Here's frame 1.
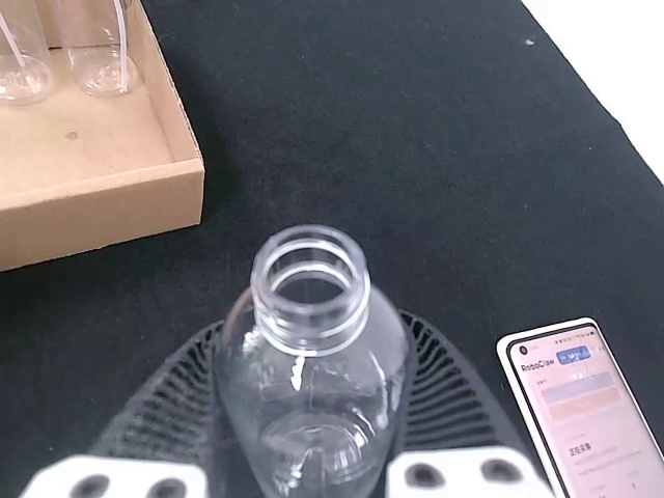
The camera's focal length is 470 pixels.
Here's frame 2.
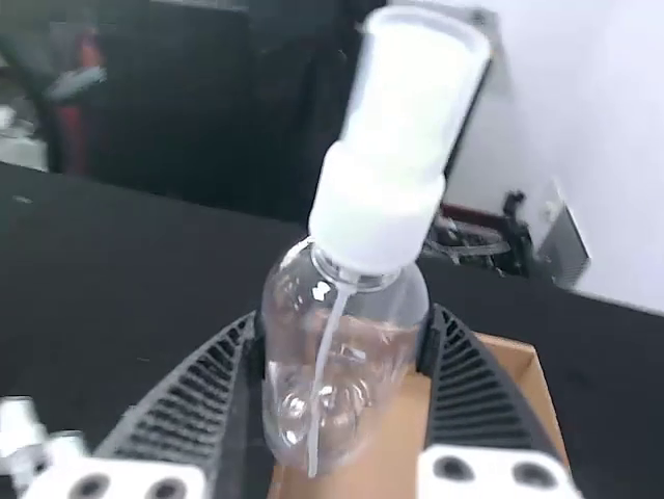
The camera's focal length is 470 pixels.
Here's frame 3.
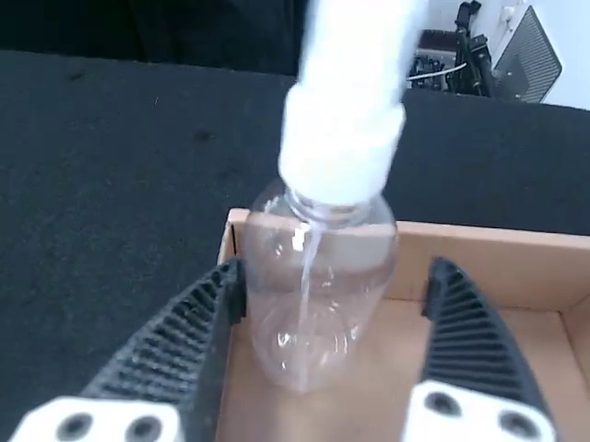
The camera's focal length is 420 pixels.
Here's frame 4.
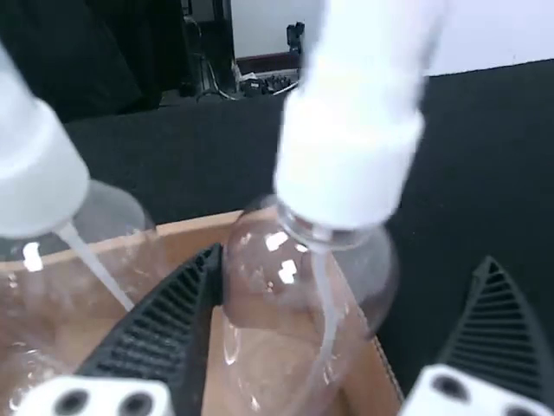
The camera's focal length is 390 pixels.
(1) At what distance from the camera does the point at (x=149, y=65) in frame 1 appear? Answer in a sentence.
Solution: The point at (x=149, y=65) in frame 1 has a depth from the camera of 0.256 m.
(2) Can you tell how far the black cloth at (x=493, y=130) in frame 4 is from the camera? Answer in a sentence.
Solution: From where the picture was taken, the black cloth at (x=493, y=130) in frame 4 is about 0.248 m away.
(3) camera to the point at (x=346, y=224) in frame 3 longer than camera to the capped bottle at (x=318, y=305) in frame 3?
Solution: no
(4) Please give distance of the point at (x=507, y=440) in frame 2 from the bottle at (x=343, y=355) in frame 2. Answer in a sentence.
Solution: The 3D distance between the point at (x=507, y=440) in frame 2 and the bottle at (x=343, y=355) in frame 2 comes to 0.044 m.
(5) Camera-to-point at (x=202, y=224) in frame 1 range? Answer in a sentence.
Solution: Measured from the camera, the point at (x=202, y=224) in frame 1 is 0.259 m away.
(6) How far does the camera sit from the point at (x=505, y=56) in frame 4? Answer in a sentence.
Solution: As far as I can tell, the point at (x=505, y=56) in frame 4 is 0.518 m from the camera.
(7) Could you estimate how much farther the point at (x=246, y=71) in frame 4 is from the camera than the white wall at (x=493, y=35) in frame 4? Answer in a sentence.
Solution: Compared with the white wall at (x=493, y=35) in frame 4, the point at (x=246, y=71) in frame 4 is farther from the lens by 1.131 m.
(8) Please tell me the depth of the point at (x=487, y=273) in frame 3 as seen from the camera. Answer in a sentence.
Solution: The image puts the point at (x=487, y=273) in frame 3 at a depth of 0.175 m.
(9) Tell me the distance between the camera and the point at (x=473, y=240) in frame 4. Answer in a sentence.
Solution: The point at (x=473, y=240) in frame 4 appears at a camera distance of 0.196 m.
